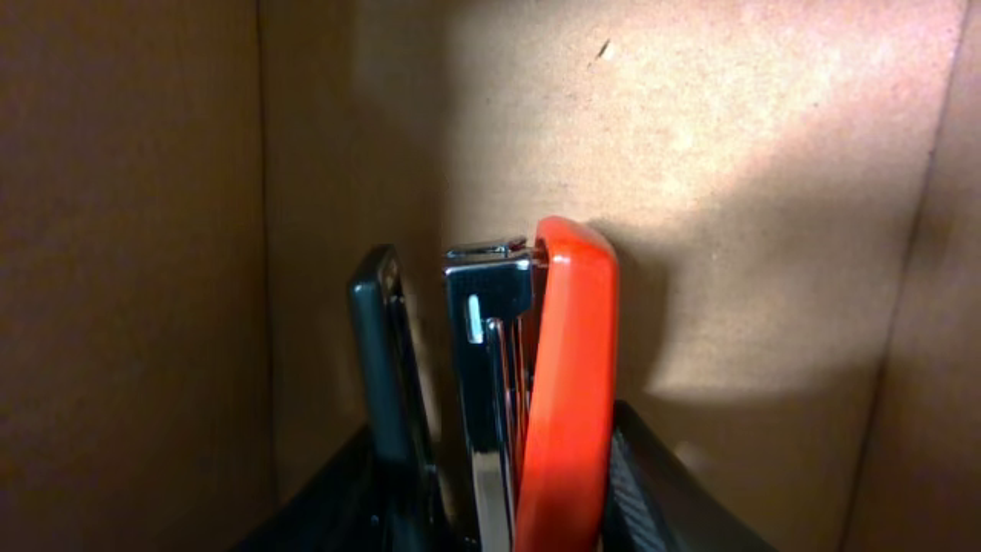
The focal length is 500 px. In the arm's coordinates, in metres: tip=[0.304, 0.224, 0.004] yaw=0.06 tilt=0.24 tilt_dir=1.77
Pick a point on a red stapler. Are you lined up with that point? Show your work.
Red stapler: pixel (566, 382)
Going straight down, the gripper lands at: (484, 456)
Offset right in the picture ≈ 0.013 m
Offset up in the picture ≈ 0.021 m
Picture right, in the arm's axes = (cos(yaw), sin(yaw)) = (cos(0.06), sin(0.06)) = (0.998, 0.060)
Picture up, in the arm's axes = (-sin(yaw), cos(yaw)) = (-0.060, 0.998)
Move = offset right * picture right + offset up * picture up = 0.013 * (0.998, 0.060) + 0.021 * (-0.060, 0.998) = (0.012, 0.022) m
Goal = tip + move = (0.304, 0.224) + (0.012, 0.022) = (0.316, 0.246) m
Distance to move = sqrt(0.012^2 + 0.022^2) = 0.025 m
Lined up (within 0.02 m)? 0.025 >= 0.02, so no
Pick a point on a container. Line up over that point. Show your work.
Container: pixel (736, 183)
Going straight down, the gripper lands at: (484, 456)
Offset right in the picture ≈ 0.049 m
Offset up in the picture ≈ 0.051 m
Picture right, in the arm's axes = (cos(yaw), sin(yaw)) = (cos(0.06), sin(0.06)) = (0.998, 0.060)
Picture up, in the arm's axes = (-sin(yaw), cos(yaw)) = (-0.060, 0.998)
Move = offset right * picture right + offset up * picture up = 0.049 * (0.998, 0.060) + 0.051 * (-0.060, 0.998) = (0.046, 0.054) m
Goal = tip + move = (0.304, 0.224) + (0.046, 0.054) = (0.350, 0.278) m
Distance to move = sqrt(0.046^2 + 0.054^2) = 0.071 m
Lined up to begin with (within 0.02 m)? 0.071 >= 0.02, so no
